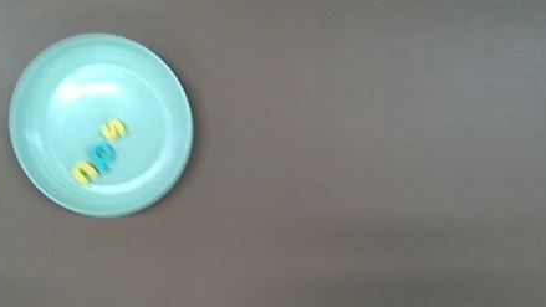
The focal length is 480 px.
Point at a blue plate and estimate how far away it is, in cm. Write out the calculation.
Position in the image: (98, 165)
Edge pixels: (9, 124), (192, 124)
Size in the image = 192 - 9 = 183 px
True size: about 20.1 cm
Depth = focal length * true size / size in the image = 480 * 20.1 / 183 = 52.7 cm
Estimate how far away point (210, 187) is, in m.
0.570
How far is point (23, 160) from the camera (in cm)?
53.3
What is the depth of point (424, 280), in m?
0.596
